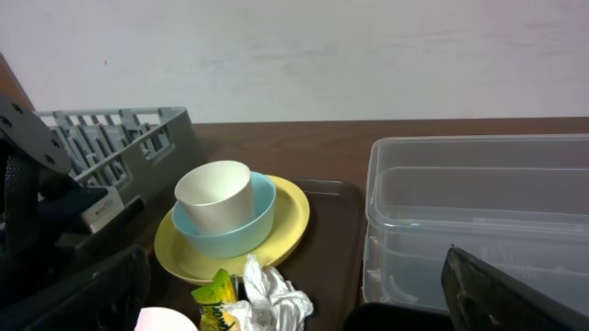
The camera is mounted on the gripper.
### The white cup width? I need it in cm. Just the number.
7

